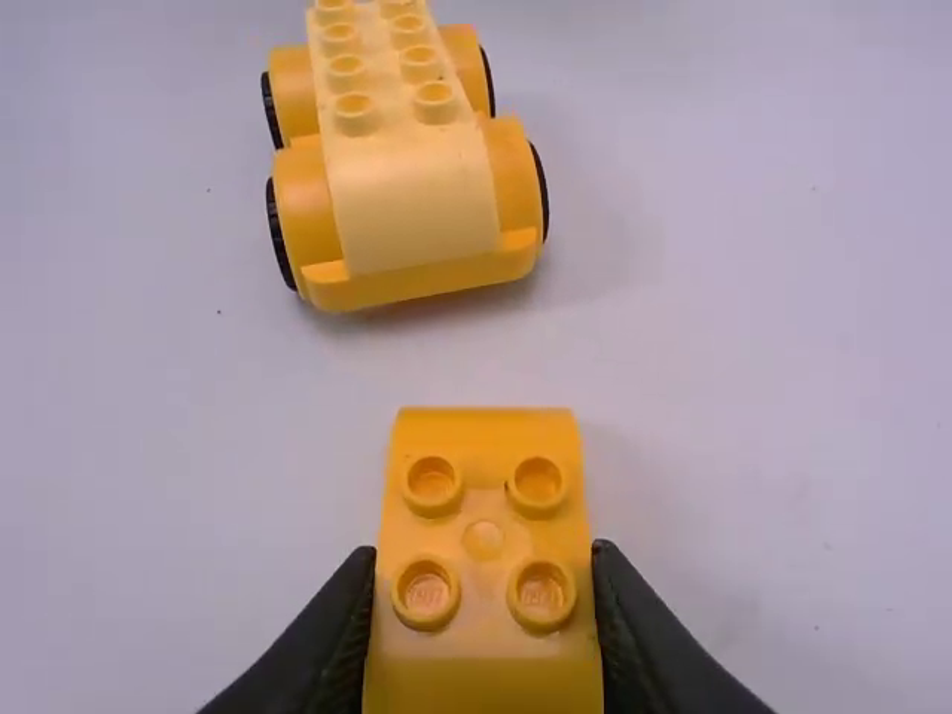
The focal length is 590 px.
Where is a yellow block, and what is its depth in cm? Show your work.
Location: (484, 610)
Edges: (378, 561), (589, 561)
Apparent span = 589 - 378 = 211 px
Physical span ≈ 3.1 cm
Distance from the camera = focal length * physical span / apparent span = 590 * 3.1 / 211 = 8.7 cm
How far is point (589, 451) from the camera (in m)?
0.119
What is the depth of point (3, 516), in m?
0.112
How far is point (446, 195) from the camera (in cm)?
11.7
